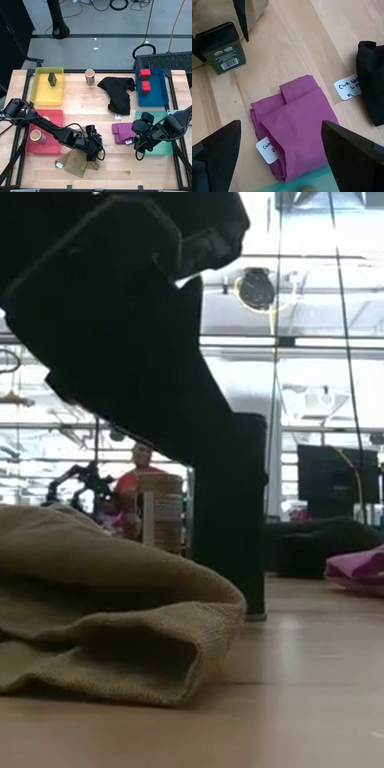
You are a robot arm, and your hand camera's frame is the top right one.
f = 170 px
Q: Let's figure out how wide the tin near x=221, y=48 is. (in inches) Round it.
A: It's about 2 inches across.
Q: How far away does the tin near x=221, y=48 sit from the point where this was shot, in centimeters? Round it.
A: I'd say 25 centimeters.
